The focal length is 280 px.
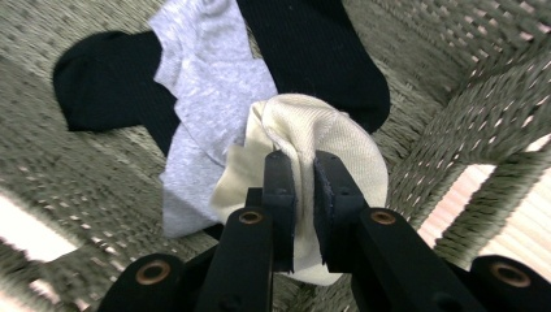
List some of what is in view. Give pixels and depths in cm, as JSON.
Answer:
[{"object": "grey sock", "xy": [203, 85], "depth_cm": 20.0}]

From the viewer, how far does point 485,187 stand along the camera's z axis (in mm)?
126

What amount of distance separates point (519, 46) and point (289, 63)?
0.472 feet

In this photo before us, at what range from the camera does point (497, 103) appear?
0.160 m

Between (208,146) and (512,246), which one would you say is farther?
(512,246)

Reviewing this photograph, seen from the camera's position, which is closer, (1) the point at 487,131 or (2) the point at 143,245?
(1) the point at 487,131

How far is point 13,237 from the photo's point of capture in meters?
0.236

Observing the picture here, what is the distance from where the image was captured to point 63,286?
0.422 ft

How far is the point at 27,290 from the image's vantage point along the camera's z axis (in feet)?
0.388

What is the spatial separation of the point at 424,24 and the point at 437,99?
0.058 metres

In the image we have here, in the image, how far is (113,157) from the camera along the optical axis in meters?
0.227

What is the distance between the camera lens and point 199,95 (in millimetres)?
198

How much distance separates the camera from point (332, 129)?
13.1 centimetres

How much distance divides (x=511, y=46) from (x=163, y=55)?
0.226 metres

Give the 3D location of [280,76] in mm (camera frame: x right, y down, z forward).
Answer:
(4, -61, 214)

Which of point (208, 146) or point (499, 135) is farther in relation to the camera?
point (208, 146)

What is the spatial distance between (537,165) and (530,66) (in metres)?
0.077

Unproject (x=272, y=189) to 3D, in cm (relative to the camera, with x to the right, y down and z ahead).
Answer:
(-0.1, 0.9, 8.2)
